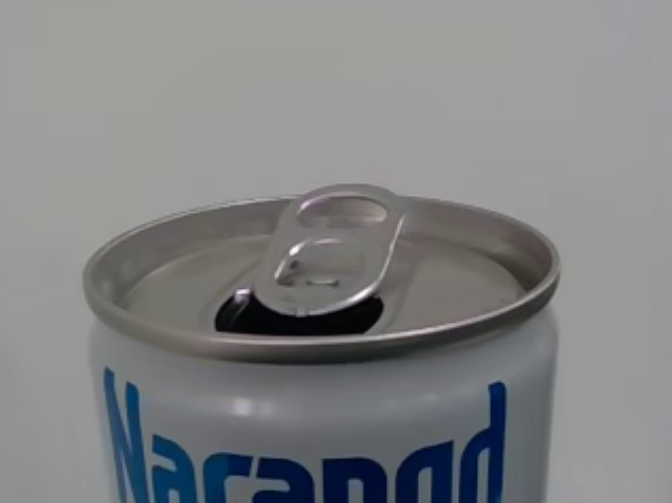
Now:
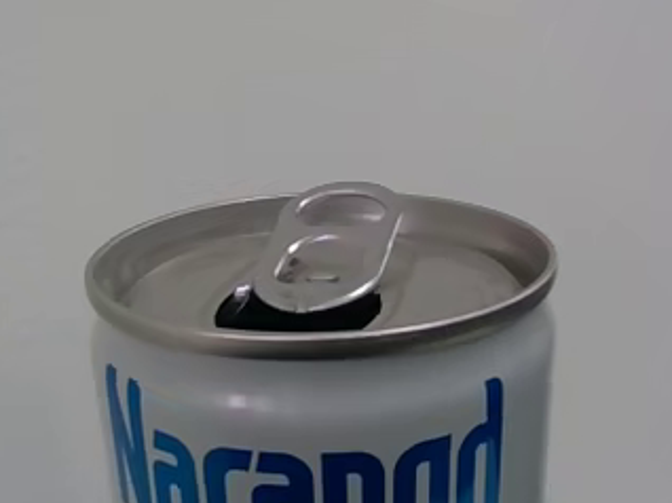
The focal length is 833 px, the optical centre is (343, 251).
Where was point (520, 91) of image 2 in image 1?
[496, 72]
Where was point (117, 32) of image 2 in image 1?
[107, 27]
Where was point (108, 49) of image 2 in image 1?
[98, 44]
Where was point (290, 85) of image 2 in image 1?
[274, 73]
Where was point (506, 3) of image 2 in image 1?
out of view
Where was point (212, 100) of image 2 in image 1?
[198, 91]
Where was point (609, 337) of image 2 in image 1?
[571, 305]
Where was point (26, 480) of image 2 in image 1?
[21, 456]
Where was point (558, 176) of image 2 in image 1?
[529, 153]
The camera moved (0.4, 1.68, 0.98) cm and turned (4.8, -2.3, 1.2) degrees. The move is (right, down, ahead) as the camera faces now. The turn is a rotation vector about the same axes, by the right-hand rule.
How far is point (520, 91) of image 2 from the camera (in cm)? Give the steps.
Same point in image 1: (496, 72)
Lens distortion: small
With the camera's turn undone = (496, 72) rotated by (-4.8, 2.3, -1.2) degrees = (525, 139)
Disparity in y = 139 − 91 = 48 px
Pixels from centre = 139 − 251 = -112 px
Depth = (focal length × move down − pixels from centre × move ahead) / disparity = (833 × 1.68 − (-112) × 0.98) / 48 = (1399.44 − (-109.76)) / 48 = 1509.2 / 48 = 31.4 cm
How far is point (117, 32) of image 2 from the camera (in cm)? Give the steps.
Same point in image 1: (107, 27)
Lens distortion: small
With the camera's turn undone = (107, 27) rotated by (-4.8, 2.3, -1.2) degrees = (143, 107)
Disparity in y = 107 − 32 = 75 px
Pixels from centre = 107 − 251 = -144 px
Depth = (focal length × move down − pixels from centre × move ahead) / disparity = (833 × 1.68 − (-144) × 0.98) / 75 = (1399.44 − (-141.12)) / 75 = 1540.56 / 75 = 20.5 cm
